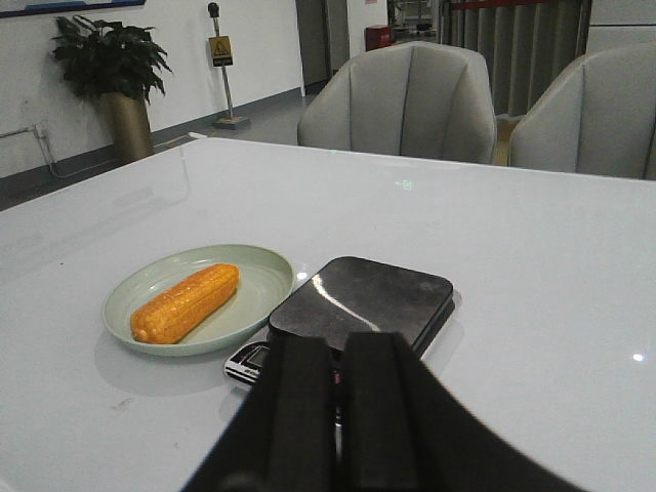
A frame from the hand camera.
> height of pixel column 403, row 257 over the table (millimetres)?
roughly 0 mm
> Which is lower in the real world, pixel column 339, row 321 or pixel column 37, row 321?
pixel column 37, row 321
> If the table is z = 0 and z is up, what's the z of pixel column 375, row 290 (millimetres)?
roughly 39 mm
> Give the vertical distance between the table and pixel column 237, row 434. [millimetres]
roughly 237 mm
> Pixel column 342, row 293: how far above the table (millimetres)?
roughly 39 mm
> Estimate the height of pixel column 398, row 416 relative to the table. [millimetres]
roughly 233 mm
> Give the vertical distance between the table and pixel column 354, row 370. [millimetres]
roughly 232 mm
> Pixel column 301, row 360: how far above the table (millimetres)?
roughly 232 mm
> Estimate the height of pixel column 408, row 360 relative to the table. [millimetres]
roughly 231 mm
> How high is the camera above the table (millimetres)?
roughly 299 mm
